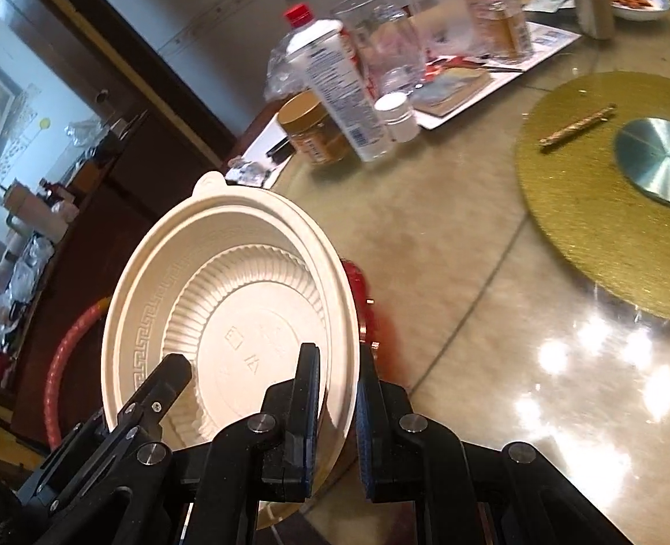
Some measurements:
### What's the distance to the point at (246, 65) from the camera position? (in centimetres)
151.9cm

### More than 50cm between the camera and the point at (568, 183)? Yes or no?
no

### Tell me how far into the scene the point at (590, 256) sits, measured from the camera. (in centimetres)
22.7cm

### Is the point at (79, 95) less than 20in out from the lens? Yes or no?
no

